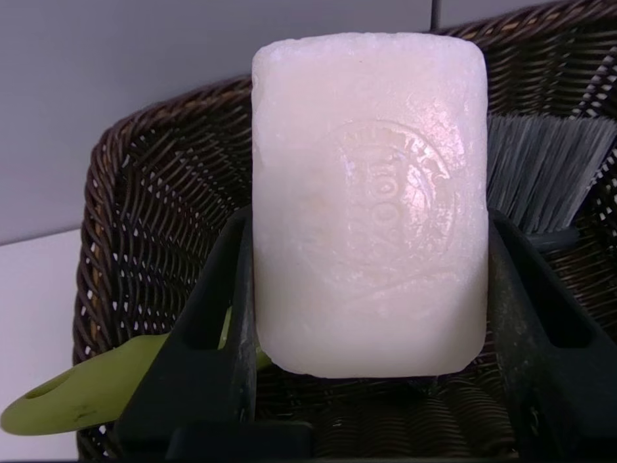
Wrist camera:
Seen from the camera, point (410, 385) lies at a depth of 23 cm.
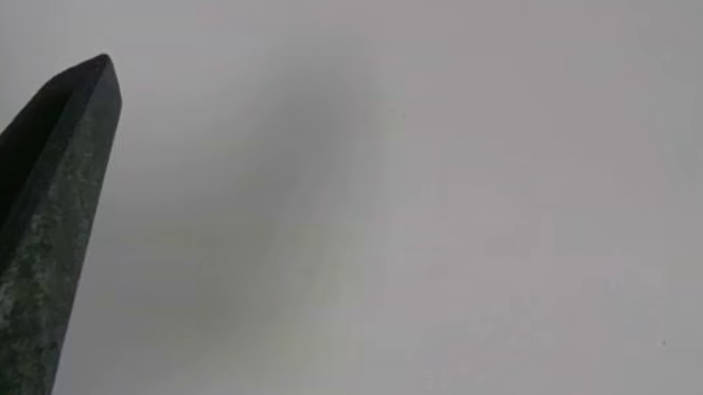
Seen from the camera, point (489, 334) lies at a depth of 24 cm.
